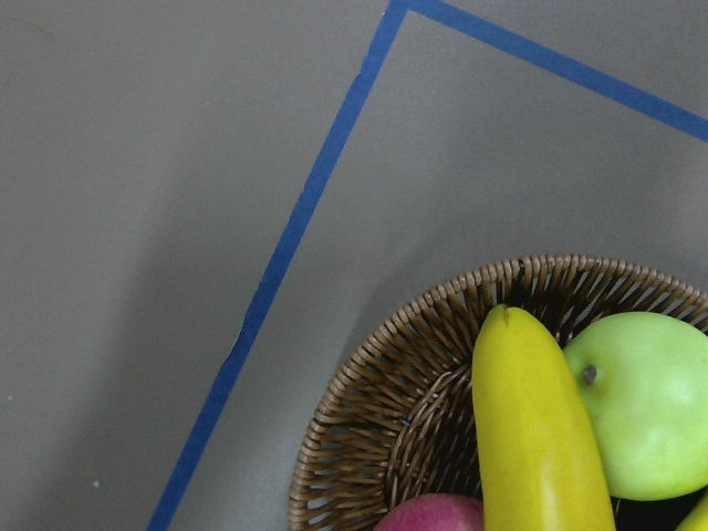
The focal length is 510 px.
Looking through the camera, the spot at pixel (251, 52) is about 26.0 centimeters away.
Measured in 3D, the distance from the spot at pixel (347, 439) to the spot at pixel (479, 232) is 11.9 centimeters.
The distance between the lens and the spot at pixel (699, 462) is 17.7 centimeters.
